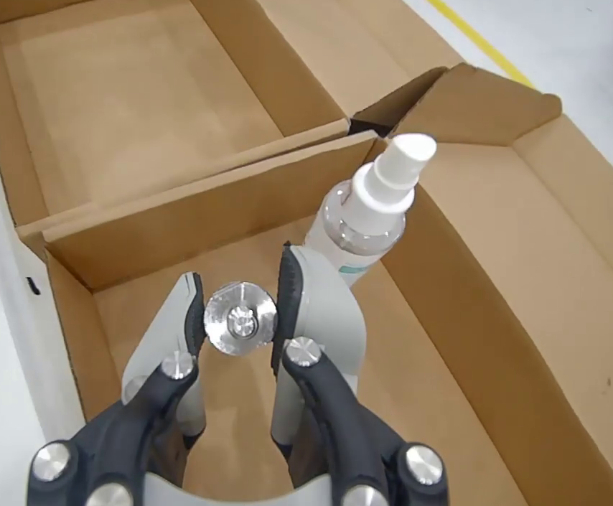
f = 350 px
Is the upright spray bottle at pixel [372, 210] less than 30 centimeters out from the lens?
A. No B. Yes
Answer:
B.
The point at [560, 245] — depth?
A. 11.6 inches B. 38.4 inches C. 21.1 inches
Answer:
A.
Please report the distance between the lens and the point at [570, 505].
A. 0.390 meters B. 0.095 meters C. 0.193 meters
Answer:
C.
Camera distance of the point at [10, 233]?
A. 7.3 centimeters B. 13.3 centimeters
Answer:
B.
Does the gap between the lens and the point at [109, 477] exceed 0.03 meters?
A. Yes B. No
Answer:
A.
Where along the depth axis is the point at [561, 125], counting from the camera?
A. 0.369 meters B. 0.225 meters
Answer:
A.
